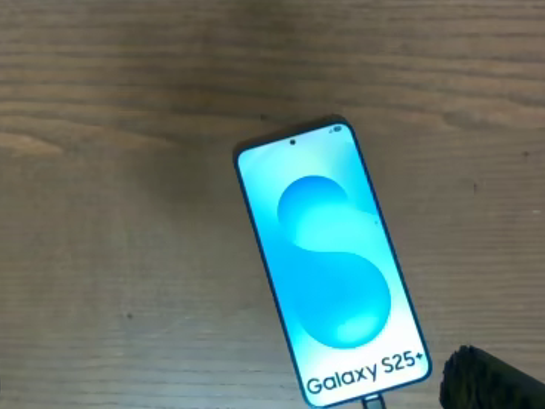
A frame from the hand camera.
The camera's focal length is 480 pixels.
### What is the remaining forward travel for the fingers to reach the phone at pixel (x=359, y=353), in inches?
about 5 in

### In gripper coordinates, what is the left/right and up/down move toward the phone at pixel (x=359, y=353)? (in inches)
right 3 in, down 5 in

